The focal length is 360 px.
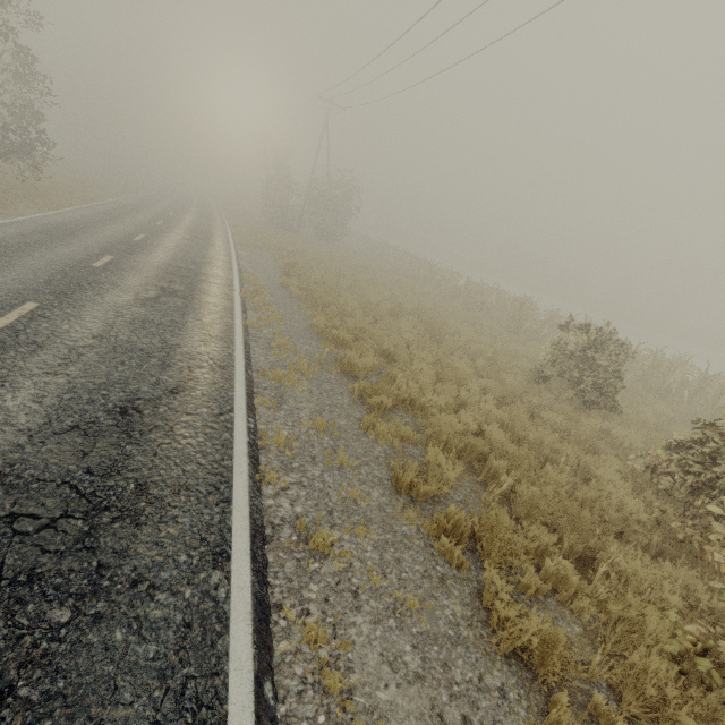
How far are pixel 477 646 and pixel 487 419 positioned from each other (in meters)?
4.78

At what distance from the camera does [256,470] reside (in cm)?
451

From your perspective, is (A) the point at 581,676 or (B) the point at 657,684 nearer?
(B) the point at 657,684

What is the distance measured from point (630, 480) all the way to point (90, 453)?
8.33 m

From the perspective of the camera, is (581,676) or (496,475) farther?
(496,475)

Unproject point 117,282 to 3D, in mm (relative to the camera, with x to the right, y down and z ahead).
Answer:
(-6063, -1974, 8961)

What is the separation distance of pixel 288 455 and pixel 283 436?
11.1 inches

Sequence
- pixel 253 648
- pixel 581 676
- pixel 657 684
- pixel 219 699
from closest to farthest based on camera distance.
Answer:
1. pixel 219 699
2. pixel 253 648
3. pixel 657 684
4. pixel 581 676

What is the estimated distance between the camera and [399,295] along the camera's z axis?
19.0m

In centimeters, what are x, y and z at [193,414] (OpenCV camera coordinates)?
(-235, 72, 504)

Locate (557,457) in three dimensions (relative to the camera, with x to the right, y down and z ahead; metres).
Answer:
(3.70, 1.79, 6.86)

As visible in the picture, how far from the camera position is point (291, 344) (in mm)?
8914

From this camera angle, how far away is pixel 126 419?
452 centimetres

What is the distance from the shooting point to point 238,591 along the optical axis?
3039mm

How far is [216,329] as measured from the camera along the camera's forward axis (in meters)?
8.11

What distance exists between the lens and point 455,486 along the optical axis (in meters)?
5.41

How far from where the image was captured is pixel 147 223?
18.2 meters

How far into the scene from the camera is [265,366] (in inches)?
291

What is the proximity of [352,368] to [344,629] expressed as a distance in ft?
18.2

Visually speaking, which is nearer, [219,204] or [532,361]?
[532,361]

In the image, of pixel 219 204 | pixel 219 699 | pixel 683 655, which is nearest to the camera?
pixel 219 699
